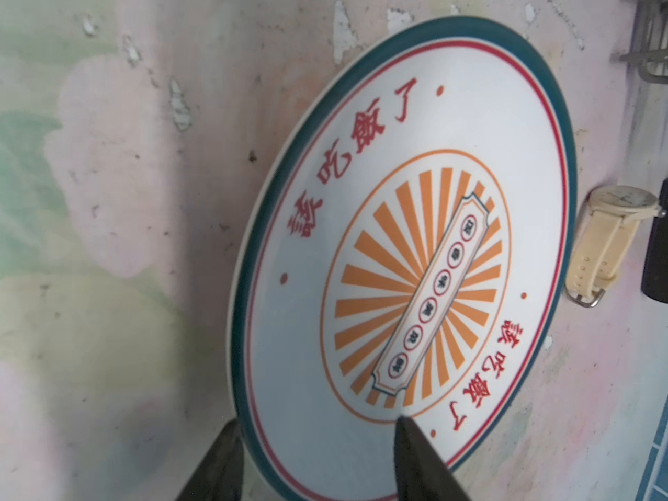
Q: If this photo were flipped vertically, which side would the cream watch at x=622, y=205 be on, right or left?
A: right
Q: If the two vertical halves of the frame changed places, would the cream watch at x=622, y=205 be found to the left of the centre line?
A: yes
